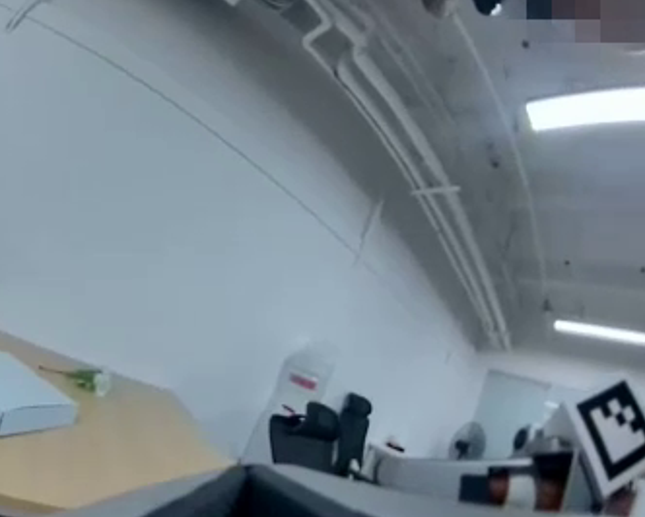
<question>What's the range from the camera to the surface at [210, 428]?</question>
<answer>roughly 1.4 metres</answer>
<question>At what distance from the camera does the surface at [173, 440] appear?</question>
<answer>roughly 0.7 metres</answer>
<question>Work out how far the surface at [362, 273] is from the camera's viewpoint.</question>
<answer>roughly 2.5 metres</answer>
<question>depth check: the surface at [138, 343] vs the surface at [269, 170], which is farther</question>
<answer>the surface at [269, 170]</answer>
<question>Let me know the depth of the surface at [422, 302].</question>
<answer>roughly 3.4 metres</answer>
